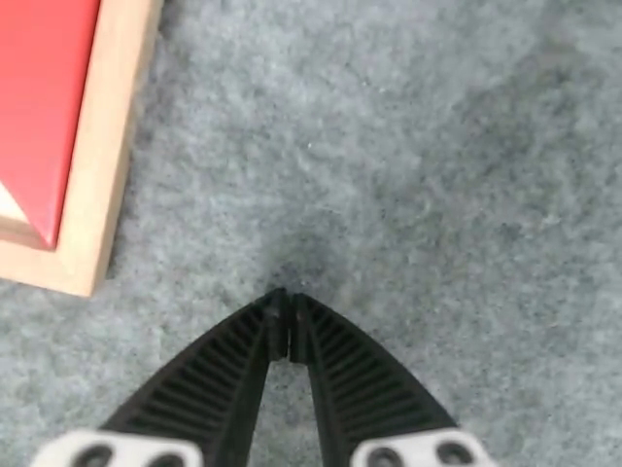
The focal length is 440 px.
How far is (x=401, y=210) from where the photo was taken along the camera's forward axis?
113 millimetres

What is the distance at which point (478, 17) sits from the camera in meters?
0.103

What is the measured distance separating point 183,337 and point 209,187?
1.63 inches

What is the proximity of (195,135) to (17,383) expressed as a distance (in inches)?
3.32

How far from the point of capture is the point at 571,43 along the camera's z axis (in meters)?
0.106

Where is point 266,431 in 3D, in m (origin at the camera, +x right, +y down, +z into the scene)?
(-0.015, 0.056, 0.125)

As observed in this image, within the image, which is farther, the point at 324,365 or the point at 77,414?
the point at 77,414

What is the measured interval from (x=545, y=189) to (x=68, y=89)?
0.116m

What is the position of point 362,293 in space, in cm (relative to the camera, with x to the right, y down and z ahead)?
(1.1, 1.6, 11.8)

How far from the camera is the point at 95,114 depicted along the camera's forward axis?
0.097 meters

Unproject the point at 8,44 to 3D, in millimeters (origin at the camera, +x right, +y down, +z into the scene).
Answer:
(-66, -40, 92)

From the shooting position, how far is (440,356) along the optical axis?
123mm

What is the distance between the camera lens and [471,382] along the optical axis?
12.6 cm

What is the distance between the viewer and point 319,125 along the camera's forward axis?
107 mm

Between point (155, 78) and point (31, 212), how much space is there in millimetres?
42

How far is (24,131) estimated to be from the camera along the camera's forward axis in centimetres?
9.6

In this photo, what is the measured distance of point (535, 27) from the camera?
0.342 ft

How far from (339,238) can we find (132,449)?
6.5cm

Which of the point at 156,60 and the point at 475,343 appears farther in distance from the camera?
the point at 475,343

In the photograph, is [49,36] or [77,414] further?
[77,414]
